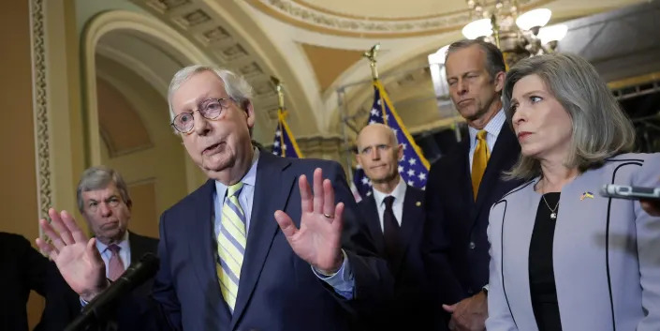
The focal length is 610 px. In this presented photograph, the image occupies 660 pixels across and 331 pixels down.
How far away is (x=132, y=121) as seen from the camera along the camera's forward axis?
855cm

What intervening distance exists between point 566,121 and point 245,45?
678 cm

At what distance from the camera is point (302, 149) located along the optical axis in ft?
29.8

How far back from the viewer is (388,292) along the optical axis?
141cm

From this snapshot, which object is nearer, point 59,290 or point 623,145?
point 623,145

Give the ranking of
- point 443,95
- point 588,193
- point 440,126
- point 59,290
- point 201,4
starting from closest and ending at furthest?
1. point 588,193
2. point 59,290
3. point 201,4
4. point 443,95
5. point 440,126

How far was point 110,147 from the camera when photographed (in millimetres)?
9008

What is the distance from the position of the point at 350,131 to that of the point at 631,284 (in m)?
8.93

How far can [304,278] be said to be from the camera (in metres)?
1.42

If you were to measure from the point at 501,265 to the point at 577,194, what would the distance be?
262mm

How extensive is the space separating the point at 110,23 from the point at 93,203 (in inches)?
148

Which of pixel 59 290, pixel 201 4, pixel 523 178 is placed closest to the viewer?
pixel 523 178

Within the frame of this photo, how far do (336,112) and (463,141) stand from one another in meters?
7.13

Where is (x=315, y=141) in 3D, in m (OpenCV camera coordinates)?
(-0.21, -0.36, 9.03)

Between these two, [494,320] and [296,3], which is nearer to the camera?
[494,320]

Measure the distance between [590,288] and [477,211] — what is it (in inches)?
28.0

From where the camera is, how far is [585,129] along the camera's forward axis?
144 cm

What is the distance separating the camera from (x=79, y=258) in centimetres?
150

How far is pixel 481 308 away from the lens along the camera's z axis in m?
1.86

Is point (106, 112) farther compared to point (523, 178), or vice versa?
point (106, 112)

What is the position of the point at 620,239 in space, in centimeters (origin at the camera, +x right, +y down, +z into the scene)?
(62, 16, 130)

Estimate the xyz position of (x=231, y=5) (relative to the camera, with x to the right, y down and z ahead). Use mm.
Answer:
(-1192, -1942, 7344)

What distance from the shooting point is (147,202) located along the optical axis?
865 centimetres
